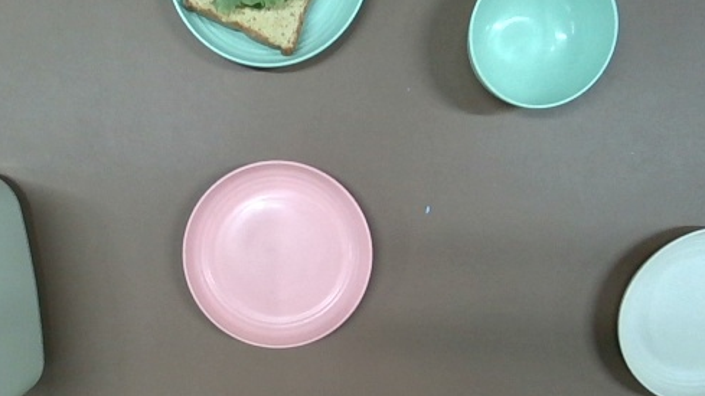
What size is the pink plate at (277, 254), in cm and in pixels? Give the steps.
Physical size ~ 20.2 cm
Edges: (182, 254), (372, 254)
Size in pixels = 372 - 182 = 190 px
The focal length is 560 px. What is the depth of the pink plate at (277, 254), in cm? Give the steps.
Distance from the camera = focal length * physical size / size in pixels = 560 * 20.2 / 190 = 59.5 cm
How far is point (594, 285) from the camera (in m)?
0.602
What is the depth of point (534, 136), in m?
0.576
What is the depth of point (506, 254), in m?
0.600
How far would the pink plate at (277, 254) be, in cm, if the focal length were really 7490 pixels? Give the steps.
Distance from the camera = focal length * physical size / size in pixels = 7490 * 20.2 / 190 = 796.3 cm
